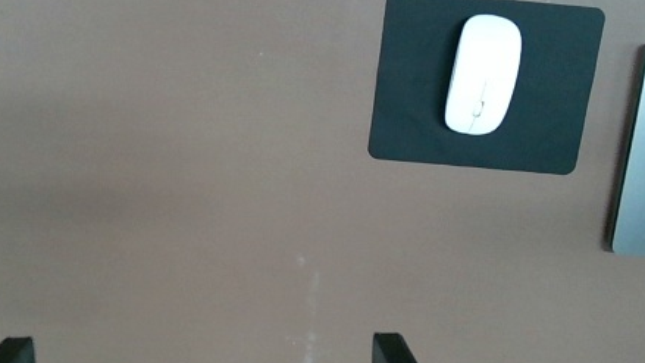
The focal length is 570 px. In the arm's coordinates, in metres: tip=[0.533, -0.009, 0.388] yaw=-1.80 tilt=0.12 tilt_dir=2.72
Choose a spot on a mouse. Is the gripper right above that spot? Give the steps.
Mouse: at (484, 75)
Spot straight below the gripper: (241, 109)
Offset right in the picture ≈ 0.224 m
Offset up in the picture ≈ 0.032 m
Picture right, in the arm's axes = (cos(yaw), sin(yaw)) = (cos(-1.80), sin(-1.80)) = (-0.227, -0.974)
Picture up, in the arm's axes = (-sin(yaw), cos(yaw)) = (0.974, -0.227)
Move = offset right × picture right + offset up × picture up = 0.224 × (-0.227, -0.974) + 0.032 × (0.974, -0.227) = (-0.020, -0.225) m
New position = tip + move = (0.533, -0.009) + (-0.020, -0.225) = (0.513, -0.234) m
Length of the move = √((-0.020)² + (-0.225)²) = 0.226 m
Lined up (within 0.02 m)? 0.226 ≥ 0.02, so no
